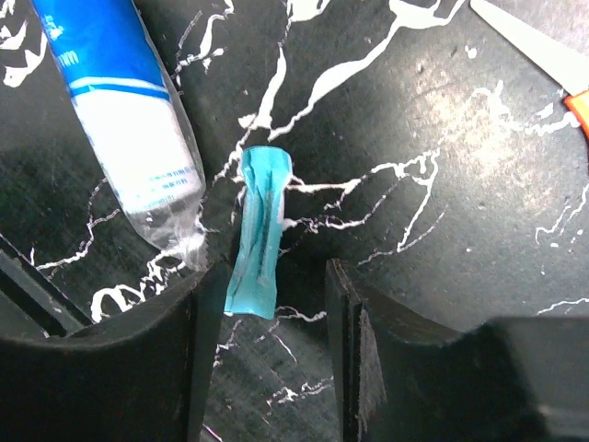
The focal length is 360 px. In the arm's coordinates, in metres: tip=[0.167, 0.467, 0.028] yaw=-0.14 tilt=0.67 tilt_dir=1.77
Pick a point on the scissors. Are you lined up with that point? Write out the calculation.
Scissors: pixel (565, 64)
Going straight down, the gripper lands at: (277, 262)
Error right in the image: about 0.096 m
Error up in the image: about 0.075 m
Image right, in the arm's axes = (cos(yaw), sin(yaw)) = (cos(-0.14), sin(-0.14)) = (0.990, -0.140)
Image up, in the arm's axes = (-sin(yaw), cos(yaw)) = (0.140, 0.990)
Move = error right * image right + error up * image up = 0.096 * (0.990, -0.140) + 0.075 * (0.140, 0.990) = (0.106, 0.061) m
Goal = tip + move = (0.167, 0.467) + (0.106, 0.061) = (0.273, 0.528) m
Distance to move = sqrt(0.106^2 + 0.061^2) = 0.122 m
Lined up (within 0.02 m)? 0.122 >= 0.02, so no
